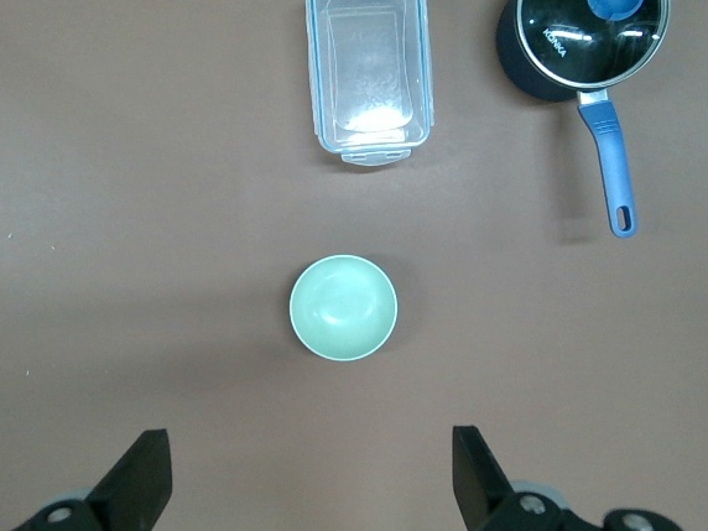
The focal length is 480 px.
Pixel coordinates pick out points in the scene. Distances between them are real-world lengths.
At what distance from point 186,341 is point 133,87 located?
338mm

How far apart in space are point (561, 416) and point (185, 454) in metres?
0.519

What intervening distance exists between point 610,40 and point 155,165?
0.572 meters

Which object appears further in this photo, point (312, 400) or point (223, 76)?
point (312, 400)

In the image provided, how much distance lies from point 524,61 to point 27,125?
0.628 metres

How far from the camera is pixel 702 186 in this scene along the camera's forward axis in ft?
2.074

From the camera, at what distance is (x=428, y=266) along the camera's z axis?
637 millimetres

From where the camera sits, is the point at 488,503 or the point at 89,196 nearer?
the point at 488,503

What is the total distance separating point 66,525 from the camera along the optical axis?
0.324ft

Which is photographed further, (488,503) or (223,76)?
(223,76)

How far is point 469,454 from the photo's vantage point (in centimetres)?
12.9

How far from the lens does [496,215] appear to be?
2.074 ft

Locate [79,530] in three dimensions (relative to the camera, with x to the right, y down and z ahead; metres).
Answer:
(-0.057, 0.055, 0.097)

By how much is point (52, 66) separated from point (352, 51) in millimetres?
386

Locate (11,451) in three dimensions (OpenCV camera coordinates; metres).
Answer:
(-0.475, 0.258, 0.650)

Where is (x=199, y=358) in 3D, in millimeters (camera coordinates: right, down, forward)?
(-208, 125, 642)

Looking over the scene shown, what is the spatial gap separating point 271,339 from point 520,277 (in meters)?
0.342

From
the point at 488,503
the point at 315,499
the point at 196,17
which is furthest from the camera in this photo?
the point at 315,499

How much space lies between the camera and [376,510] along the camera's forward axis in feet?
2.186

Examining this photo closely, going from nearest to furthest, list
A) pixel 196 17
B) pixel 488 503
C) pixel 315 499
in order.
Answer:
pixel 488 503 → pixel 196 17 → pixel 315 499

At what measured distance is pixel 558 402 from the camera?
65.7 centimetres

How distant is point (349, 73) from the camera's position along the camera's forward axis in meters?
0.576

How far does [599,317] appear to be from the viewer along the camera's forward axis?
0.647m
